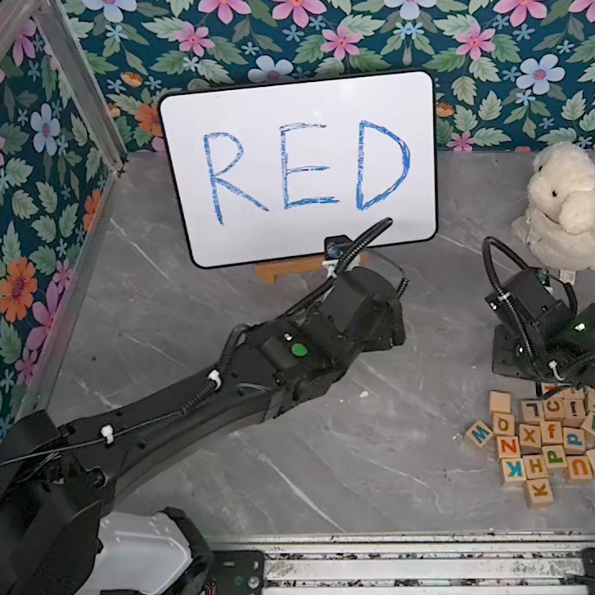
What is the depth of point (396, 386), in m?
0.923
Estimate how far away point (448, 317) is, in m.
1.005
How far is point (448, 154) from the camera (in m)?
1.259
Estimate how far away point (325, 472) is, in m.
0.845
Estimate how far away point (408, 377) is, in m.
0.929
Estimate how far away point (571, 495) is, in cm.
82.2
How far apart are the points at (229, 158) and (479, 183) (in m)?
0.508
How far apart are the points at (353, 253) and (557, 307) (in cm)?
24.5
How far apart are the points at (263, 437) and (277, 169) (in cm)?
40.1
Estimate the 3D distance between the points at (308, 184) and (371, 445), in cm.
40.5
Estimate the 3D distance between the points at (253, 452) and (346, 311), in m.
0.382
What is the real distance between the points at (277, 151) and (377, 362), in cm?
36.7
